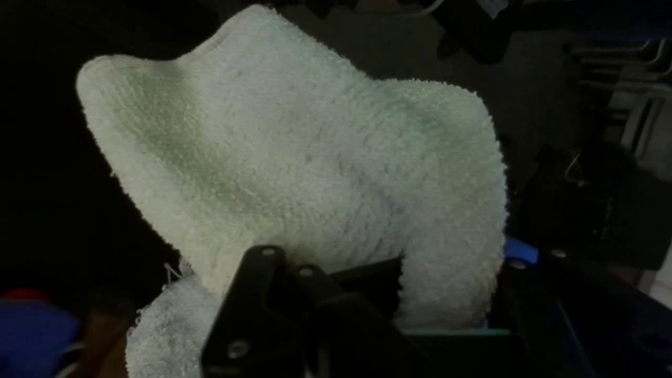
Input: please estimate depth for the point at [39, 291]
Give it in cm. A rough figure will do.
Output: roughly 25 centimeters
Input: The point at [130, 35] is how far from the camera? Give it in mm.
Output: roughly 252 millimeters
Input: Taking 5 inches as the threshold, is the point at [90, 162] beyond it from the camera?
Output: yes
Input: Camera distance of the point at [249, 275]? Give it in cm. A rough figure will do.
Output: roughly 11 centimeters
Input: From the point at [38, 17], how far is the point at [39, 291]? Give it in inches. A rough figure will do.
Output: roughly 7 inches
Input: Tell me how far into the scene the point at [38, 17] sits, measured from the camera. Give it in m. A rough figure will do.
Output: roughly 0.22 meters
